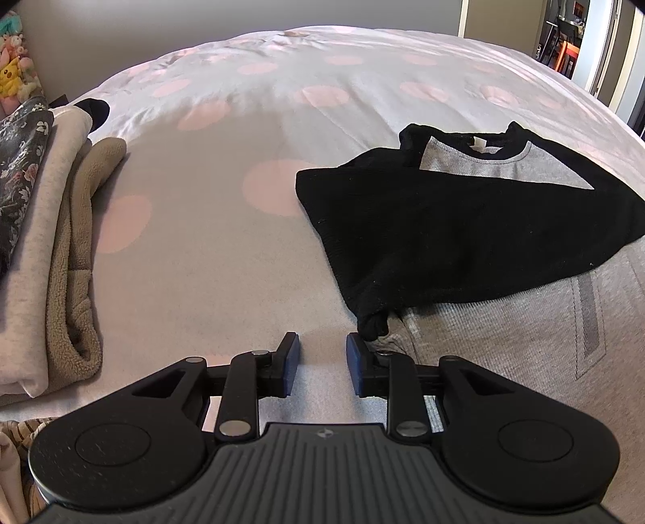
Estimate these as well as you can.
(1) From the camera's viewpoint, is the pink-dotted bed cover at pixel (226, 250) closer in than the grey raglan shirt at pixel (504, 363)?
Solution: no
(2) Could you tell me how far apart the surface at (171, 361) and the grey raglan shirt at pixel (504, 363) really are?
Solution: about 19.4 cm
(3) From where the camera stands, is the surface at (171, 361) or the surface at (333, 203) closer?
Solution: the surface at (171, 361)
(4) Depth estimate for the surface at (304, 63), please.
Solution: about 41.8 cm
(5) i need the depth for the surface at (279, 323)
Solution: about 16.6 cm
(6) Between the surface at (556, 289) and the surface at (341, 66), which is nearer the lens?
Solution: the surface at (556, 289)
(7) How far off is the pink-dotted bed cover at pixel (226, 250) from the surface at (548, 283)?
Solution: about 23.1 cm
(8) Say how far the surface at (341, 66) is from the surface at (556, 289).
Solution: about 43.9 cm
